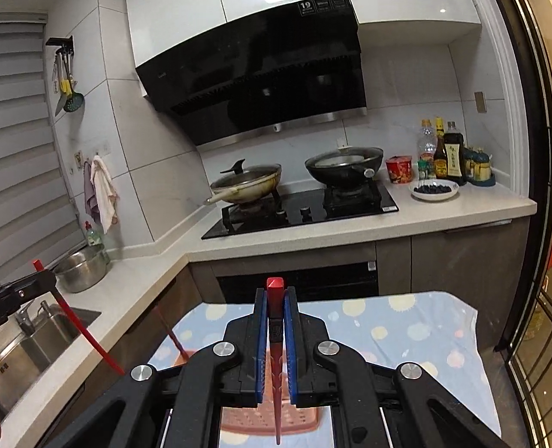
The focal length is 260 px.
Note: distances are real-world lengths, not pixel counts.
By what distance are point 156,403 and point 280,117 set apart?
49.51 inches

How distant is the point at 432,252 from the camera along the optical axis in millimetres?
759

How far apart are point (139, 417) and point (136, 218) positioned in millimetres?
1057

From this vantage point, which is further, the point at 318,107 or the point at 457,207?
the point at 318,107

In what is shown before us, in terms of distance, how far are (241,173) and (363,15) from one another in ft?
2.633

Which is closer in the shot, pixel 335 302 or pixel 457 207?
pixel 335 302

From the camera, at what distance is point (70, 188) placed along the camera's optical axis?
3.290 feet

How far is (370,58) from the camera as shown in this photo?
1047 mm

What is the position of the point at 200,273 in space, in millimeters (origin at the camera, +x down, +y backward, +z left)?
(188, -982, 288)

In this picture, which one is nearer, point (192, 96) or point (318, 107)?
point (192, 96)

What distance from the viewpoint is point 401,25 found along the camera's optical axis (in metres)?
0.688

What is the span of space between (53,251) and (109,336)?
68.9cm

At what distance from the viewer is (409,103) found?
1.088 meters

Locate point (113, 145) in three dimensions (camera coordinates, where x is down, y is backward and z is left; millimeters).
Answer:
(-307, -863, 629)

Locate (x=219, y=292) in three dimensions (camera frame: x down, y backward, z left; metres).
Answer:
(0.267, -1.007, 0.221)

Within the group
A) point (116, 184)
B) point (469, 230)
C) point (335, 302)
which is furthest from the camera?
point (116, 184)

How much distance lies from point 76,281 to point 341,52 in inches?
51.61

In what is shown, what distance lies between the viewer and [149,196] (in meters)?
0.994

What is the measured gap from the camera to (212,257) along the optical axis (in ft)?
3.048

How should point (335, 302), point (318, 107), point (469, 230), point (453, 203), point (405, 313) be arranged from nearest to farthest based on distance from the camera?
point (405, 313) → point (335, 302) → point (469, 230) → point (453, 203) → point (318, 107)

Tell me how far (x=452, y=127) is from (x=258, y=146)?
93.6cm

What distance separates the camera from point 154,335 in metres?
0.728

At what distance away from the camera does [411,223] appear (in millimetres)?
734
